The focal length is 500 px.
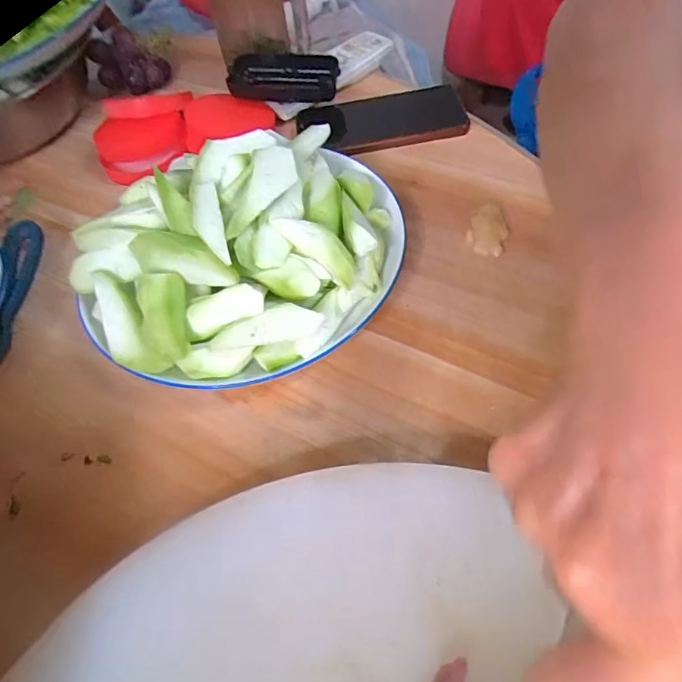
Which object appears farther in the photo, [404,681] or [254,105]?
[254,105]

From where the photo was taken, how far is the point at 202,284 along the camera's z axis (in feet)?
1.079

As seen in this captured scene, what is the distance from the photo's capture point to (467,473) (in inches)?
10.36

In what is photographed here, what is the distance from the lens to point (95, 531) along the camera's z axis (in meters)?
0.296

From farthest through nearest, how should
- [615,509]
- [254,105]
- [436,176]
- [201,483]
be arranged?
[254,105] > [436,176] > [201,483] > [615,509]

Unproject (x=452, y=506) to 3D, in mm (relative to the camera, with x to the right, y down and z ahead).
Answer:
(56, 83, 252)

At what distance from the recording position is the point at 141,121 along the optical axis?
486mm

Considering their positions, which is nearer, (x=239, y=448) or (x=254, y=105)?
(x=239, y=448)

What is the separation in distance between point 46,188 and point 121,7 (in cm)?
53.6

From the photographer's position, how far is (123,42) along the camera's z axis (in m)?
0.550

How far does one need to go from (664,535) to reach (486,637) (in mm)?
121

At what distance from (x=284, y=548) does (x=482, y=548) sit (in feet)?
0.317

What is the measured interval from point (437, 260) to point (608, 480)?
27.2 cm

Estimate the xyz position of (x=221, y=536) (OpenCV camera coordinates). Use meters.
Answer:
(-0.061, 0.100, 0.259)

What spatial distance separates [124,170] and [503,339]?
1.280 ft

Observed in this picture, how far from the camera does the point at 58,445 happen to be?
334mm

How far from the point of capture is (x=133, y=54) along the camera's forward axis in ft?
1.825

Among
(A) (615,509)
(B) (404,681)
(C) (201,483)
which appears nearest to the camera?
(A) (615,509)

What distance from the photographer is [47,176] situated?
1.656ft

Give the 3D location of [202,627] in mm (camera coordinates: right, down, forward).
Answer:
(-64, 133, 235)

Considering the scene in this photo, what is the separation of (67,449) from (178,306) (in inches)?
4.79

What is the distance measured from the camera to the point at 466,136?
0.471 meters

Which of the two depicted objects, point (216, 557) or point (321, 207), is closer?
point (216, 557)
